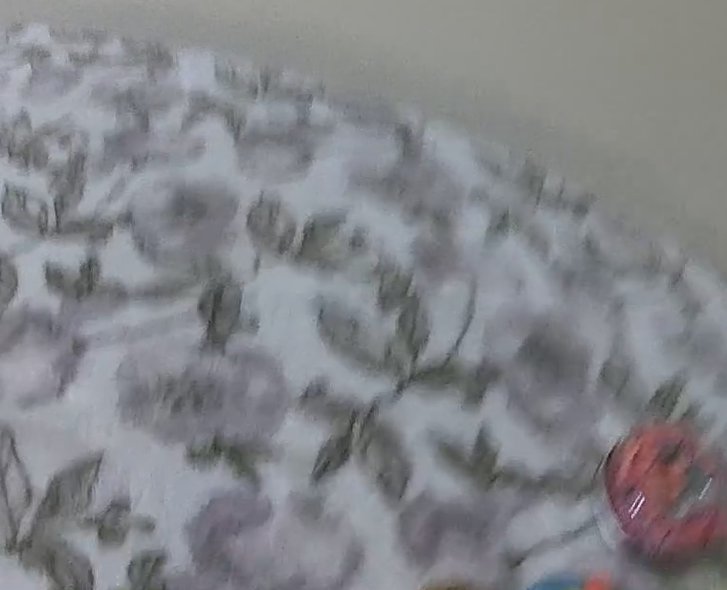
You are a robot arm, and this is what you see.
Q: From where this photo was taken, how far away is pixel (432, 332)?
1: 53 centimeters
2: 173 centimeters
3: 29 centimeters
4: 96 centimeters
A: 3
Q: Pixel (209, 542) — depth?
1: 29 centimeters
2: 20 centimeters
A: 2
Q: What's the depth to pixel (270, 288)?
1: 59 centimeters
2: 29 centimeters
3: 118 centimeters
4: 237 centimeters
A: 2
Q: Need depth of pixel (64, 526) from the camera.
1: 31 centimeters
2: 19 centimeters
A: 2
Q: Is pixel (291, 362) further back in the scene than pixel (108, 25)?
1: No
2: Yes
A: 1
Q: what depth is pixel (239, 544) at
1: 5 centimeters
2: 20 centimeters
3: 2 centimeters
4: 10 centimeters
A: 2
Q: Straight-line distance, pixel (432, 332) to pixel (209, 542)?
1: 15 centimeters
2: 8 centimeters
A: 1
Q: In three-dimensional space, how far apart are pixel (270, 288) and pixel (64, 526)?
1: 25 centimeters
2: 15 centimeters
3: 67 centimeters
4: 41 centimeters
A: 2
